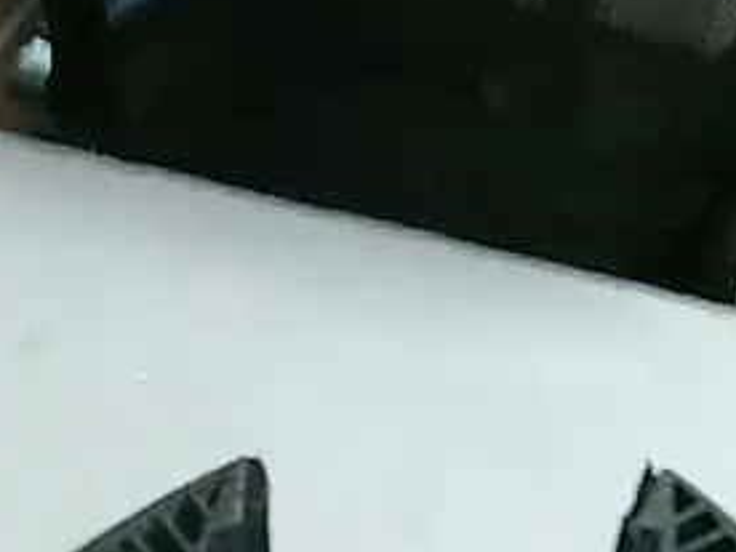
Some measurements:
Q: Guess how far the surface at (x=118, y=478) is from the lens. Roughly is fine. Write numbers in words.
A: Forty-one centimetres.
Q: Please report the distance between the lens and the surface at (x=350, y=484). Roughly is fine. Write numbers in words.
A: Forty-three centimetres.
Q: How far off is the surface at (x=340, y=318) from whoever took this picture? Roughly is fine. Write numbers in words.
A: Forty-nine centimetres.
